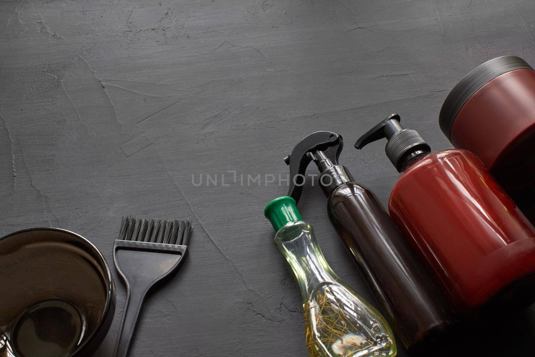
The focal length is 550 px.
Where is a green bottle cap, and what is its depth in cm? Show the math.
Pixel: (282, 212)
Endpoints: (266, 216), (297, 207)
Apparent size = √((297 - 266)² + (216 - 207)²) = 32 px
Actual size ≈ 2.4 cm
Depth = focal length × actual size / apparent size = 550 × 2.4 / 32 = 41.2 cm
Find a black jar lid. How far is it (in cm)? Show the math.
Pixel: (474, 86)
Endpoints: (438, 118), (515, 56)
Apparent size = √((515 - 438)² + (118 - 56)²) = 99 px
Actual size ≈ 7.2 cm
Depth = focal length × actual size / apparent size = 550 × 7.2 / 99 = 40.0 cm
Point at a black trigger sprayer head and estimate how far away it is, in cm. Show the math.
Pixel: (309, 153)
Endpoints: (288, 195), (335, 132)
Apparent size = √((335 - 288)² + (195 - 132)²) = 79 px
Actual size ≈ 6.2 cm
Depth = focal length × actual size / apparent size = 550 × 6.2 / 79 = 43.2 cm
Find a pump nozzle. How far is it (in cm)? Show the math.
Pixel: (395, 140)
Endpoints: (366, 132), (430, 151)
Apparent size = √((430 - 366)² + (151 - 132)²) = 67 px
Actual size ≈ 4.9 cm
Depth = focal length × actual size / apparent size = 550 × 4.9 / 67 = 40.2 cm
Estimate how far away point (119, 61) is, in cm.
54.2
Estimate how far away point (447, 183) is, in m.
0.375
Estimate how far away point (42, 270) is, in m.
0.394
